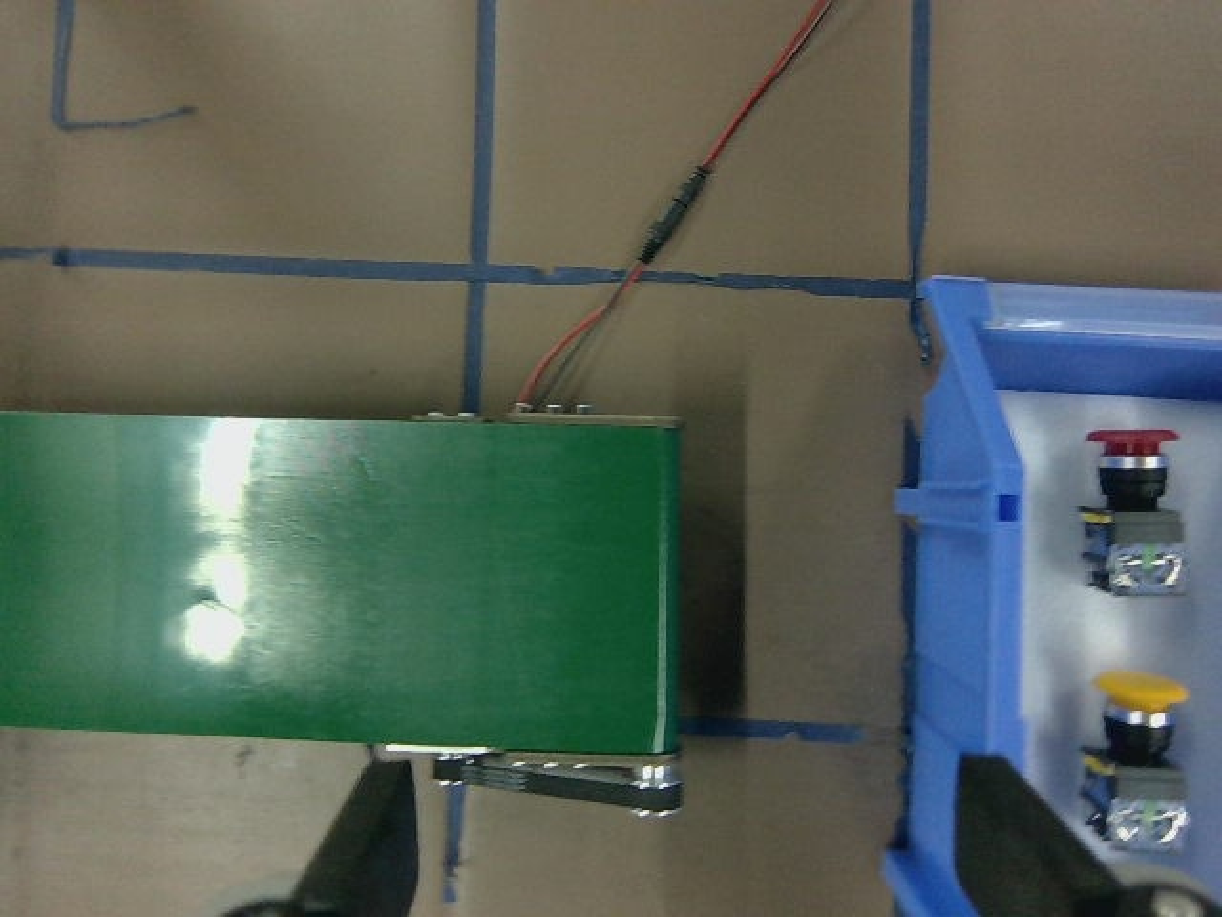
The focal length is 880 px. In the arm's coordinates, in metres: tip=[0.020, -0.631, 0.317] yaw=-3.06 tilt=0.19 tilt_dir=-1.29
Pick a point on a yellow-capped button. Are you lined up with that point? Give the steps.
Yellow-capped button: at (1142, 692)
Where the gripper would land: (666, 637)
Offset right in the picture ≈ 0.220 m
Offset up in the picture ≈ -0.030 m
Picture right, in the arm's axes = (cos(yaw), sin(yaw)) = (cos(-3.06), sin(-3.06)) = (-0.997, -0.082)
Picture up, in the arm's axes = (-sin(yaw), cos(yaw)) = (0.082, -0.997)
Move = offset right × picture right + offset up × picture up = 0.220 × (-0.997, -0.082) + (-0.030) × (0.082, -0.997) = (-0.222, 0.012) m
Target = tip + move = (0.020, -0.631) + (-0.222, 0.012) = (-0.202, -0.619) m
Length of the move = √((-0.222)² + 0.012²) = 0.222 m
Lined up (within 0.02 m)? 0.222 ≥ 0.02, so no
